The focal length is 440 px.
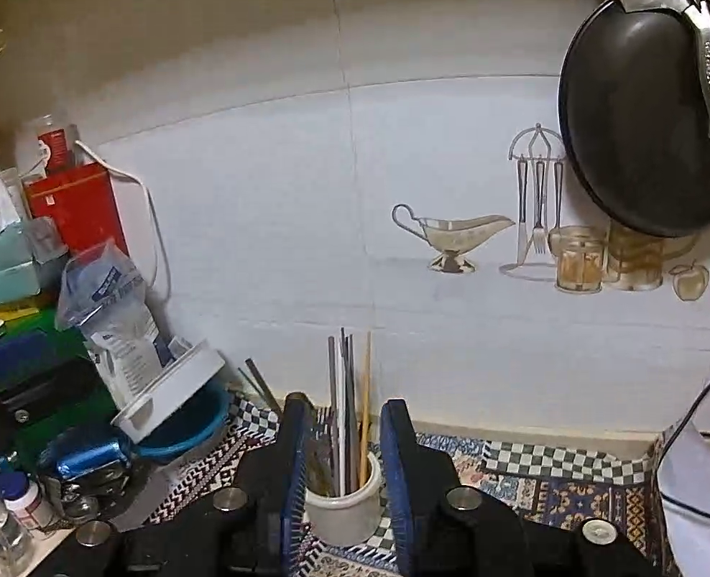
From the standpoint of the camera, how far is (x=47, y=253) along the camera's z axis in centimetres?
53.4

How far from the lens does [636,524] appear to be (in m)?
0.399

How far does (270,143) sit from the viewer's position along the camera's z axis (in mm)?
512

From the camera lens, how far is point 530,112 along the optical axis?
15.63 inches

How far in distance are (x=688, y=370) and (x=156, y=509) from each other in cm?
72.1

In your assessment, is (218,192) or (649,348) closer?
(649,348)

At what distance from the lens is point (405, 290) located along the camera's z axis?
1.750ft

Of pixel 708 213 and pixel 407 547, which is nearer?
pixel 407 547

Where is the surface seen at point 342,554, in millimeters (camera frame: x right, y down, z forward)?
(-12, 301, 439)

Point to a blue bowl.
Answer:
(190, 413)

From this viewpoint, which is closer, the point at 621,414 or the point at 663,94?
the point at 663,94

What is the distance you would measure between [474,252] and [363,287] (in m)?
0.146

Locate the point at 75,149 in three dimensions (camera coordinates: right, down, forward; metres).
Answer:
(-0.464, -0.239, 0.609)

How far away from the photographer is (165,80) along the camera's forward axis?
522 mm

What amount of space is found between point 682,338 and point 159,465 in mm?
711

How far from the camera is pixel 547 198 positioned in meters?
0.428

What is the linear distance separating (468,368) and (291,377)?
0.884 feet

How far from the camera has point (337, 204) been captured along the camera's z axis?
1.695 feet
